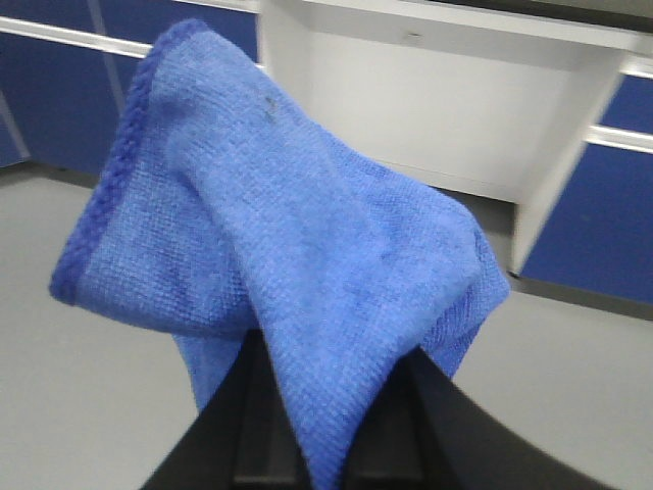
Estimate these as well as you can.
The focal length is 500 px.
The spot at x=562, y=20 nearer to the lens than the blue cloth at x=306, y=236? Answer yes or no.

No

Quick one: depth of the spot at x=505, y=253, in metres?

Approx. 1.508 m

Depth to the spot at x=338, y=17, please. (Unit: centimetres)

Approx. 136.6 cm

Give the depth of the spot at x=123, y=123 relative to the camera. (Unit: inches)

Approx. 4.2 in

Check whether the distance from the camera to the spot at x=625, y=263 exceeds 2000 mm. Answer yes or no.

No

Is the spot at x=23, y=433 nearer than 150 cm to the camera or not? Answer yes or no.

Yes

